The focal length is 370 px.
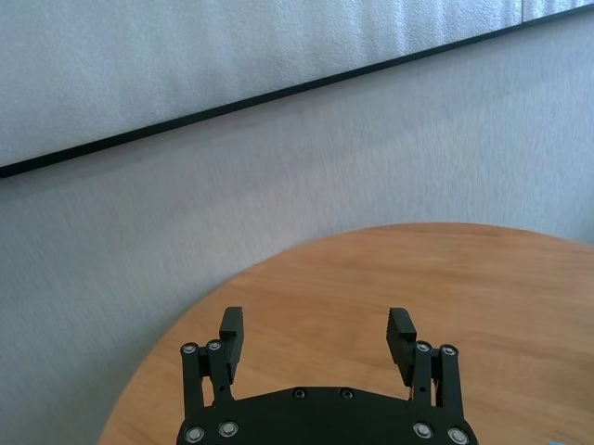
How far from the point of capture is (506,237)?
1.629ft

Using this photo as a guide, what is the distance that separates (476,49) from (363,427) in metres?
0.794

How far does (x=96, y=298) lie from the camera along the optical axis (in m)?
0.488

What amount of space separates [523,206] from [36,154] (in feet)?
3.347

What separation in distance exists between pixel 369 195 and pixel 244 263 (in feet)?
0.865

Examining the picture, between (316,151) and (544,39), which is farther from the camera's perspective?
(544,39)

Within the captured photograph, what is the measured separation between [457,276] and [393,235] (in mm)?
141

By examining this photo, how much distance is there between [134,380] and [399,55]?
60.3cm

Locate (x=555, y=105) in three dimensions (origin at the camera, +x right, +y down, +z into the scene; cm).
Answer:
(63.6, -29.4, 87.3)

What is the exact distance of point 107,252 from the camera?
480 millimetres

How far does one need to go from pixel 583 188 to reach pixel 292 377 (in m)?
1.122

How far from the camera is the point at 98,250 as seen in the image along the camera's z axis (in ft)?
1.554

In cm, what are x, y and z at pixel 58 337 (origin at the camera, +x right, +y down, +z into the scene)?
(-31.0, 14.8, 47.8)

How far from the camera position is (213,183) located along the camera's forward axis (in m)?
0.524

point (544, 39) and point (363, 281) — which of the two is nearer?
point (363, 281)

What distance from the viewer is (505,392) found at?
0.298 metres

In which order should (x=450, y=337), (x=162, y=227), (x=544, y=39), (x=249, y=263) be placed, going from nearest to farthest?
(x=450, y=337)
(x=162, y=227)
(x=249, y=263)
(x=544, y=39)

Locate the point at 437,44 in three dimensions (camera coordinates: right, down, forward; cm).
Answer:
(24.9, -31.3, 62.0)

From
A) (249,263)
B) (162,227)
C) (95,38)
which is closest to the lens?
(95,38)

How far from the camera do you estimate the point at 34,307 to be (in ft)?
1.492

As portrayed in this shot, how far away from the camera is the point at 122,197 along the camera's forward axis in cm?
47.0

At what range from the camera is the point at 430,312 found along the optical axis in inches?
15.79

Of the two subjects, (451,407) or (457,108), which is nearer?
(451,407)
